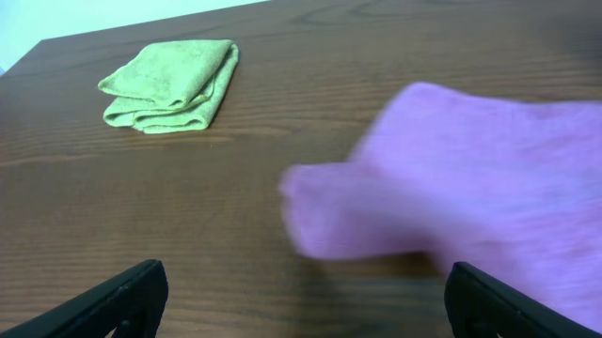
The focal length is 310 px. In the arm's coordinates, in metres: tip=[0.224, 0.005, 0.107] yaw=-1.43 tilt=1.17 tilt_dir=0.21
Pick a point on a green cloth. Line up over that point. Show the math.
Green cloth: at (167, 85)
Where the gripper would land: below the image
Gap right in the image ≈ -0.175 m
Gap up in the image ≈ 0.268 m
Image right, in the arm's axes = (cos(yaw), sin(yaw)) = (cos(-1.43), sin(-1.43)) = (0.140, -0.990)
Image up, in the arm's axes = (-sin(yaw), cos(yaw)) = (0.990, 0.140)
Move = gap right × image right + gap up × image up = -0.175 × (0.140, -0.990) + 0.268 × (0.990, 0.140) = (0.241, 0.211) m
Goal = tip + move = (0.224, 0.005) + (0.241, 0.211) = (0.465, 0.216) m
Length of the move = √(0.241² + 0.211²) = 0.320 m
Already lined up (within 0.02 m)? 0.320 ≥ 0.02, so no
